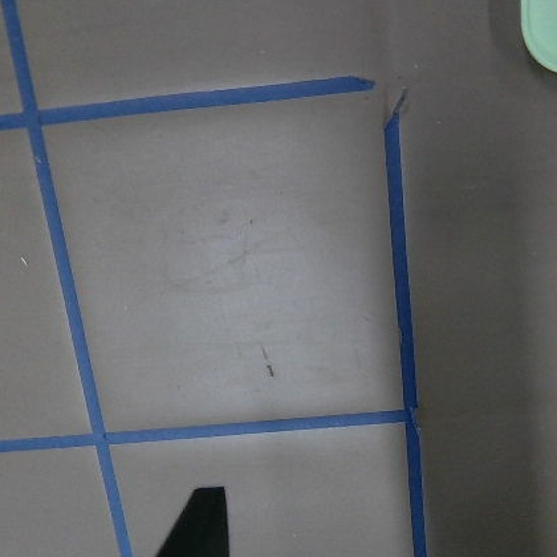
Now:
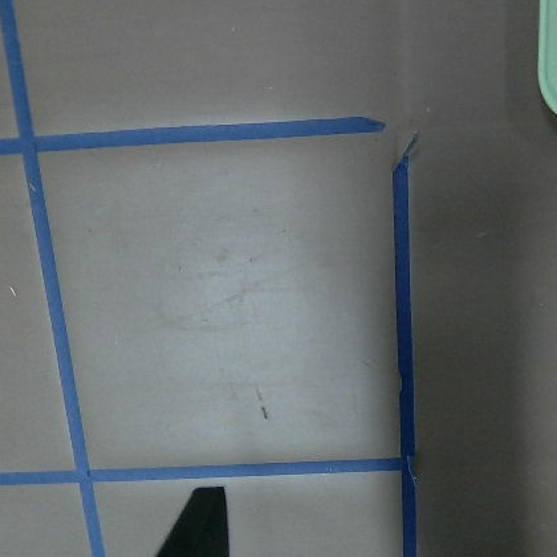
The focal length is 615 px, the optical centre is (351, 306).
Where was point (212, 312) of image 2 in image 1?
[216, 274]
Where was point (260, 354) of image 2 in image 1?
[264, 314]
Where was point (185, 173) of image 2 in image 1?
[183, 139]
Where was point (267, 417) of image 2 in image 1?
[273, 374]
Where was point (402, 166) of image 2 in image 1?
[393, 122]
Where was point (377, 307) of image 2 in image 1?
[375, 262]
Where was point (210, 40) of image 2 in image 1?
[202, 8]
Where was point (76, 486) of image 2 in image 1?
[93, 449]
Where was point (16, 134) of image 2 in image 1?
[20, 109]
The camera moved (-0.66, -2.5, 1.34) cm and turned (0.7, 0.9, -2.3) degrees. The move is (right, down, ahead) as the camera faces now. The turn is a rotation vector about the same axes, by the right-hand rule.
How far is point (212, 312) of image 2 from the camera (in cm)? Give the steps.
In image 1: (216, 274)
Lens distortion: small
With the camera's turn undone = (216, 274) rotated by (-0.7, -0.9, 2.3) degrees = (207, 276)
Disparity in y = 276 - 312 = -36 px
Pixels from centre = 276 - 306 = -30 px
Depth = (focal length * move down - pixels from centre * move ahead) / disparity = (615 * (-2.5) - (-30) * 1.34) / (-36) = (-1537.5 - (-40.2)) / (-36) = -1497.3 / (-36) = 41.6 cm
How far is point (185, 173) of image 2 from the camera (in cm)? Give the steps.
In image 1: (183, 139)
Lens distortion: small
With the camera's turn undone = (183, 139) rotated by (-0.7, -0.9, 2.3) degrees = (180, 140)
Disparity in y = 140 - 173 = -33 px
Pixels from centre = 140 - 306 = -166 px
Depth = (focal length * move down - pixels from centre * move ahead) / disparity = (615 * (-2.5) - (-166) * 1.34) / (-33) = (-1537.5 - (-222.44)) / (-33) = -1315.06 / (-33) = 39.9 cm
